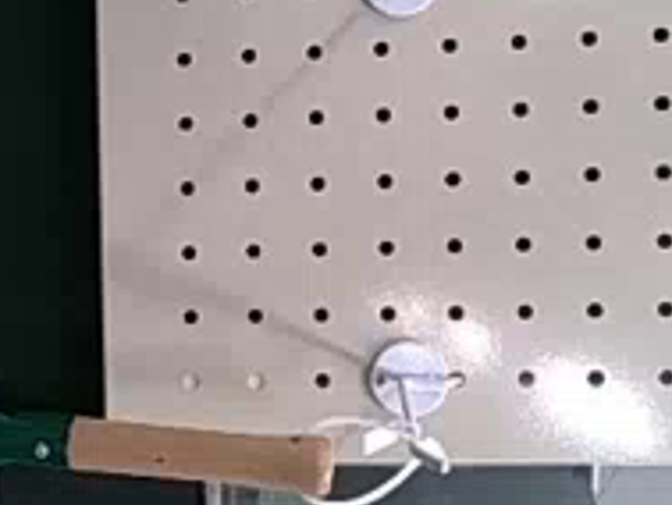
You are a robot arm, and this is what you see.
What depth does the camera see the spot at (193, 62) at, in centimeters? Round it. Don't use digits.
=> Thirty-four centimetres.
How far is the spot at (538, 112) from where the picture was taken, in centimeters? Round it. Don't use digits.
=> Thirty-five centimetres.
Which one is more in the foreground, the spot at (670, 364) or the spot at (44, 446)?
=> The spot at (44, 446).
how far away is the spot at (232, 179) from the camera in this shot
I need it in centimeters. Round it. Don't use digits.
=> Thirty-four centimetres.
